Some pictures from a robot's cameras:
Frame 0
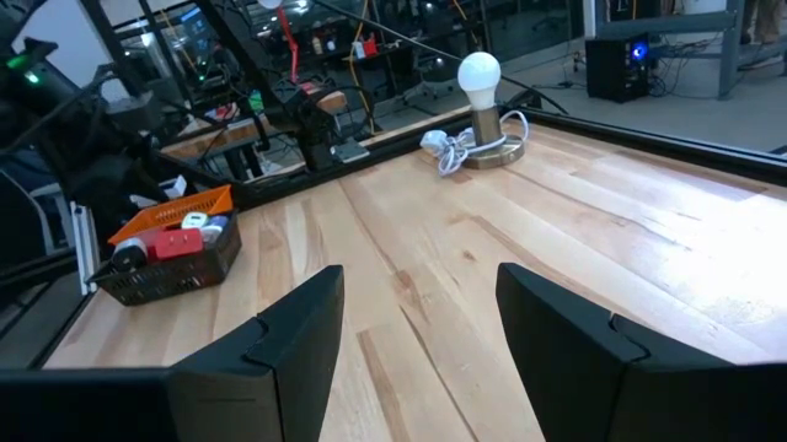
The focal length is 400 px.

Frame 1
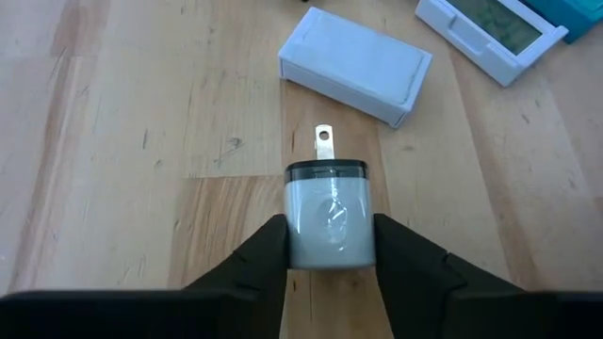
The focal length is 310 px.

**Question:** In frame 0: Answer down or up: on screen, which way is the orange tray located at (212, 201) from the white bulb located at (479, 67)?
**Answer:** down

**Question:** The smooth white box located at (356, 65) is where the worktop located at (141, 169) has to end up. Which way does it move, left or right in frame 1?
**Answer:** right

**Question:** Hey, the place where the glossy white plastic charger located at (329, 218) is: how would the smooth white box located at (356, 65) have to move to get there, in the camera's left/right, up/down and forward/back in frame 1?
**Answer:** left 0.6 in, down 2.4 in, back 1.6 in

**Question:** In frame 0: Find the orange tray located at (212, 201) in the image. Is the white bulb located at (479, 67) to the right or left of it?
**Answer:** right

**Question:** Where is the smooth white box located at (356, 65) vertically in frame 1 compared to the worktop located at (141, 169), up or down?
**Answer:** up

